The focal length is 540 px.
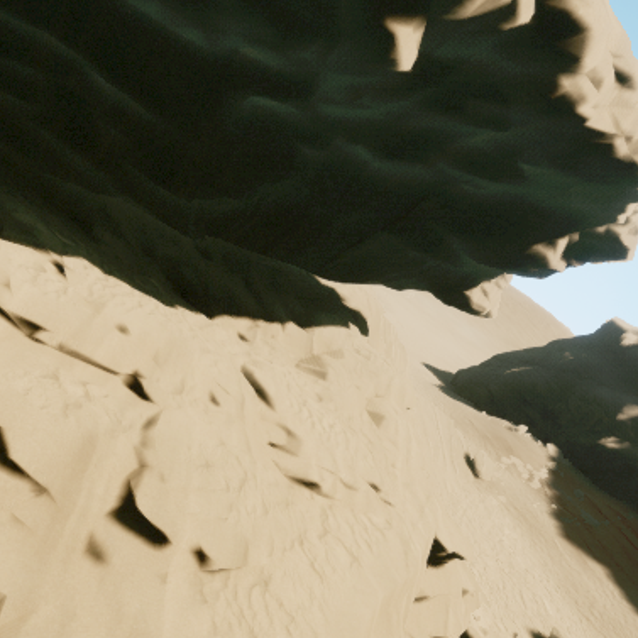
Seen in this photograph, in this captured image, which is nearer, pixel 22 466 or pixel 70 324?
pixel 22 466

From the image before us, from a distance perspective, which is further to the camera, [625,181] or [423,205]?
[423,205]

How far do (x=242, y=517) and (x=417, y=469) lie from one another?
261 inches

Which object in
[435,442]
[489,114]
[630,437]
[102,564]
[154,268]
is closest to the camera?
[102,564]

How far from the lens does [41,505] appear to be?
5915 millimetres

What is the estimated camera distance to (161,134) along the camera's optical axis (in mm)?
9736

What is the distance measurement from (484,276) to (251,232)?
785cm

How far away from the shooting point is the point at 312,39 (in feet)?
24.3

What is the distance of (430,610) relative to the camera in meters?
11.7

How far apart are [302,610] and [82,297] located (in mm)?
6004

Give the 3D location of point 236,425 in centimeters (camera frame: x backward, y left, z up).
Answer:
(-931, 145, -189)

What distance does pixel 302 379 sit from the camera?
1289 cm

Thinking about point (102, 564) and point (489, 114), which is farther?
point (489, 114)

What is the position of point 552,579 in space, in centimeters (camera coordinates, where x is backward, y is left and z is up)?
(-2558, -1145, -1284)

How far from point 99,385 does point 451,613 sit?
9.38 metres

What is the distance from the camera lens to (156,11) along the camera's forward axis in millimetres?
8242

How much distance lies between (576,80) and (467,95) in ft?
5.45

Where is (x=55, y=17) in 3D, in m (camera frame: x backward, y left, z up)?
(-7.50, 3.48, 3.93)

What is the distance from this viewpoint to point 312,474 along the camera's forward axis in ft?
31.2

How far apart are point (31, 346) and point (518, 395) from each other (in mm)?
47804

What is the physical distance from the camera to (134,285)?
11.2 metres

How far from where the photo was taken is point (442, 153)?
38.4ft

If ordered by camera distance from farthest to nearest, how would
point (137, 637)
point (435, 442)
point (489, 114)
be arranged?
point (435, 442) > point (489, 114) > point (137, 637)
